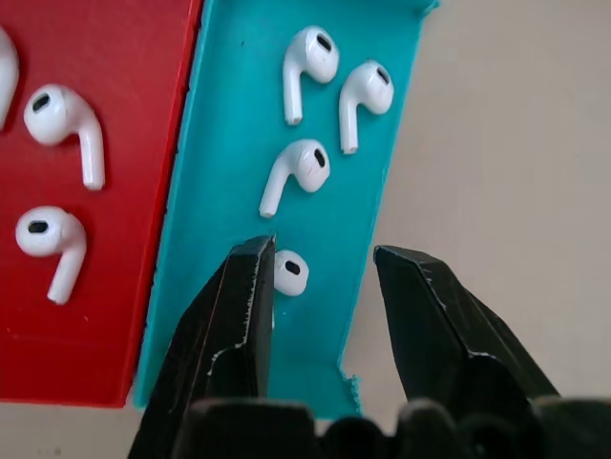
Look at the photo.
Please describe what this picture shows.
The picture shows a black gripper positioned above a red tray and a teal tray, both holding white earbuds, on a plain beige surface.
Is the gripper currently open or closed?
The gripper is open.
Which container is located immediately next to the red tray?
A teal tray is located immediately next to the red tray.
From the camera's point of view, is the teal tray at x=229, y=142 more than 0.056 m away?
yes
